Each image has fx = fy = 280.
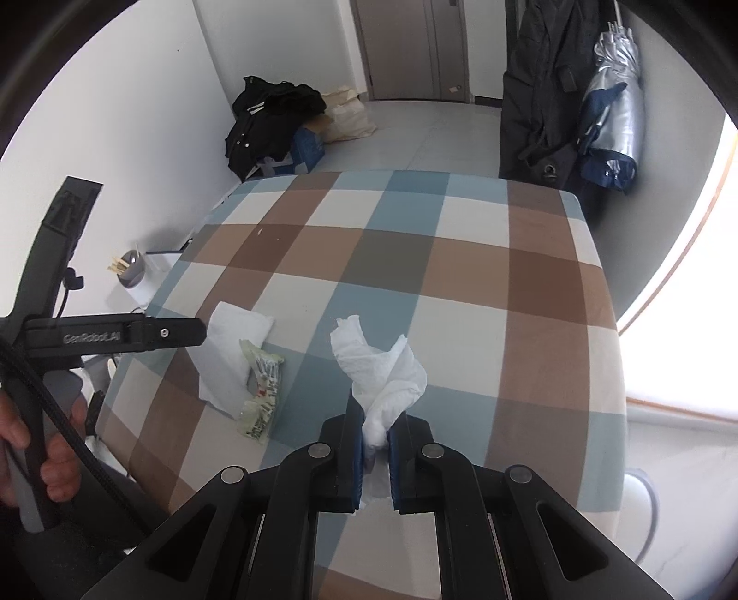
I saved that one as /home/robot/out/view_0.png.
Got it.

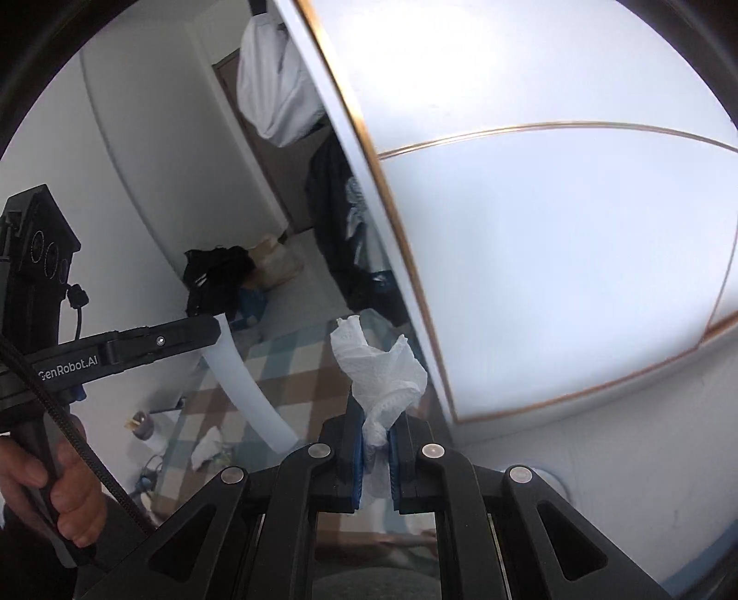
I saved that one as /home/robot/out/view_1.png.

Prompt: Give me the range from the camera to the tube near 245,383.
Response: 0.164 metres

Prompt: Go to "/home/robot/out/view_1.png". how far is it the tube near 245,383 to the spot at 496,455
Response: 0.656 metres

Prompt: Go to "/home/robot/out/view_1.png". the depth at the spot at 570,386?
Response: 0.495 metres

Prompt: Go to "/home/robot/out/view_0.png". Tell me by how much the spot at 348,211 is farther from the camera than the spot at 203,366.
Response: 0.080 metres

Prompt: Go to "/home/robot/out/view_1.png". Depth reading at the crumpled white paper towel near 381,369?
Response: 0.103 metres

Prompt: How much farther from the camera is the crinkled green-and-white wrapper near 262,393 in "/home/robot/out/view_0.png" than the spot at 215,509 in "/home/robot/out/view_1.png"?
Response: 0.120 metres

